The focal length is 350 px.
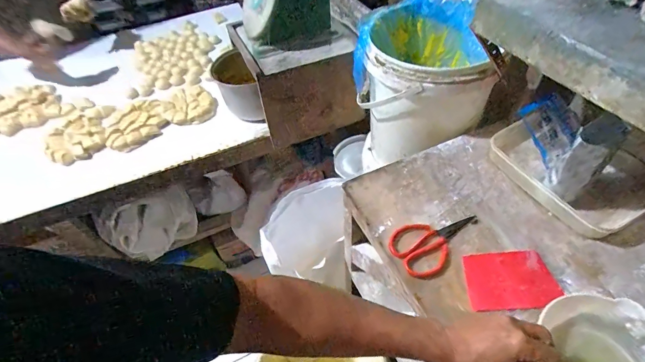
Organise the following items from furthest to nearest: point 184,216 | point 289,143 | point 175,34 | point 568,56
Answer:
1. point 175,34
2. point 184,216
3. point 289,143
4. point 568,56

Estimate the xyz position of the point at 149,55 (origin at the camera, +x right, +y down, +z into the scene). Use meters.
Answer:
(-0.740, -0.538, 1.474)

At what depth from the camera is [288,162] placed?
1352 millimetres

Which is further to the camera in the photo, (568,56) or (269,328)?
(568,56)

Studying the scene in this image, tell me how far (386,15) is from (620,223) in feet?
2.11

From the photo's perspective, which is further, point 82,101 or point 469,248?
point 82,101

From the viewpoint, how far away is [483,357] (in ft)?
1.30

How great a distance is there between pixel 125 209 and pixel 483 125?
1.12 meters

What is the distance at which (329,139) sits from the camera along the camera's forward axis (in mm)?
1223

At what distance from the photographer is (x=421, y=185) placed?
0.72m

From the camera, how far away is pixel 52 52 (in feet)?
4.14

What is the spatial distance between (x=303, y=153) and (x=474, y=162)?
26.91 inches

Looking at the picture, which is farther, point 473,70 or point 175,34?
point 175,34

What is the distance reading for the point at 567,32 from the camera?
17.49 inches

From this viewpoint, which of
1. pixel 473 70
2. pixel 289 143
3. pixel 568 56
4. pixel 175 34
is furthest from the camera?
pixel 175 34

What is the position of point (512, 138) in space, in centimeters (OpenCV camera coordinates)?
(41.6, -9.3, 75.8)

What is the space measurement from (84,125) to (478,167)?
47.54 inches

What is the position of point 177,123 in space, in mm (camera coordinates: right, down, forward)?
(-474, -190, 1131)

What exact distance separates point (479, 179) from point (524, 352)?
0.39 metres

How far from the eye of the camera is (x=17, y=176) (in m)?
1.23

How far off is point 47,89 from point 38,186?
358 millimetres

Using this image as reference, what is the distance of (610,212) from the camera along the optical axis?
2.144 ft

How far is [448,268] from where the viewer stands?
59.5 cm
